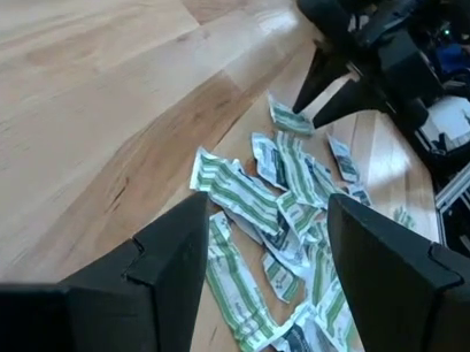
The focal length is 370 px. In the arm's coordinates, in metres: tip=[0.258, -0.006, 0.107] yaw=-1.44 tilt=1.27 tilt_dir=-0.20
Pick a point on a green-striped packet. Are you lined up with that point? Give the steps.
Green-striped packet: at (283, 281)
Going straight down, the gripper lands at: (83, 308)
Error right in the picture ≈ 0.133 m
Error up in the picture ≈ 0.054 m
Picture right, in the arm's axes = (cos(yaw), sin(yaw)) = (cos(-1.44), sin(-1.44)) = (0.130, -0.991)
Picture up, in the arm's axes = (-sin(yaw), cos(yaw)) = (0.991, 0.130)
Move = error right × picture right + error up × picture up = 0.133 × (0.130, -0.991) + 0.054 × (0.991, 0.130) = (0.071, -0.125) m
Target = tip + move = (0.258, -0.006) + (0.071, -0.125) = (0.329, -0.131) m
Distance to move = √(0.071² + (-0.125)²) = 0.144 m
Lined up (within 0.02 m)? 0.144 ≥ 0.02, so no
